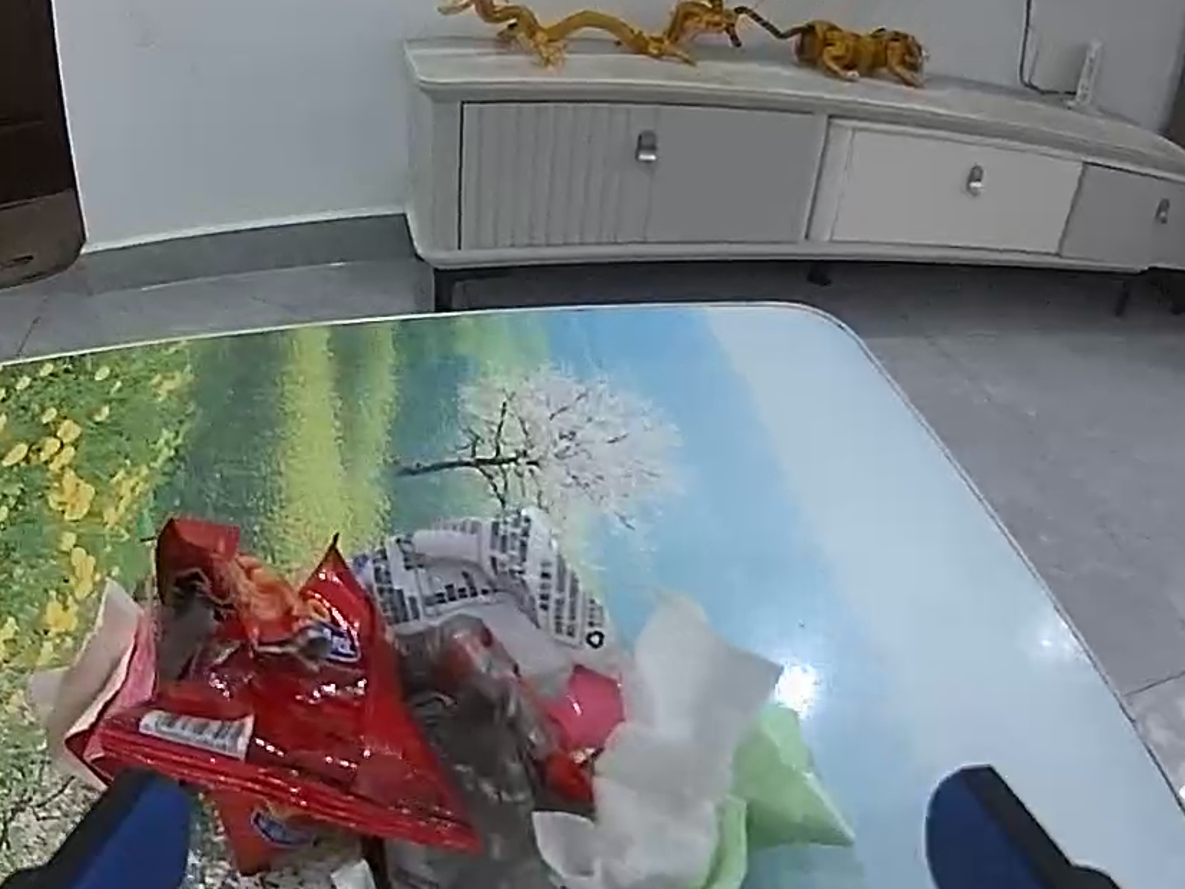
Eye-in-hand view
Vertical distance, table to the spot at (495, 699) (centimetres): 5.8
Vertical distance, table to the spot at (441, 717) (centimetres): 5.0
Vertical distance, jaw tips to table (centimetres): 12.1
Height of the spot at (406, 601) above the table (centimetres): 3.8
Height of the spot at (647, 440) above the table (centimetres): 0.0
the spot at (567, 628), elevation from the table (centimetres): 4.8
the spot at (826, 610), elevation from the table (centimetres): 0.0
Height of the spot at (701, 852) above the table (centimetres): 5.0
